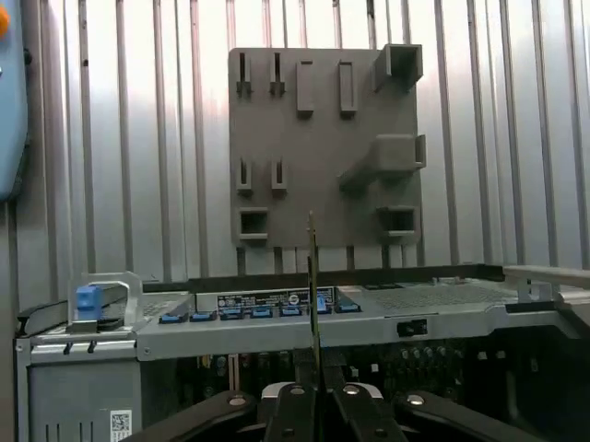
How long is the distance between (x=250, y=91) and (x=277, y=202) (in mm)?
120

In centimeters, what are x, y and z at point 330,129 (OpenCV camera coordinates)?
(4.0, -10.5, 39.7)

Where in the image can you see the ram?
[313, 286]

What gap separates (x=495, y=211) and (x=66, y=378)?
0.432m

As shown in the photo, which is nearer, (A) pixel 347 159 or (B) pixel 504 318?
(B) pixel 504 318

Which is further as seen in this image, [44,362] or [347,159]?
[347,159]

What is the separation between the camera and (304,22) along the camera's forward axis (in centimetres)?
40.9

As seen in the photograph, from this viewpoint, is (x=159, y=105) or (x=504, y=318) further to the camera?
(x=159, y=105)

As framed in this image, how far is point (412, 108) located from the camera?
0.400m

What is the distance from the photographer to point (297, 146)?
0.395 m

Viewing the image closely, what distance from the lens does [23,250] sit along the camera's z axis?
0.378 m

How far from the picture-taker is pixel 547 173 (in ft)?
1.376

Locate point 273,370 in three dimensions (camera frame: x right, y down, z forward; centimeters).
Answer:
(-2.0, 14.2, 35.7)

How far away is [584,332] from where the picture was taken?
10.16 inches

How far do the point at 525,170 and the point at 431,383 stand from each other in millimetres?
264

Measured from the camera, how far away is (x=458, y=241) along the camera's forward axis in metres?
0.410

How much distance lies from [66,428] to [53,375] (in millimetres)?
33

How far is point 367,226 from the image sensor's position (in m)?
0.398
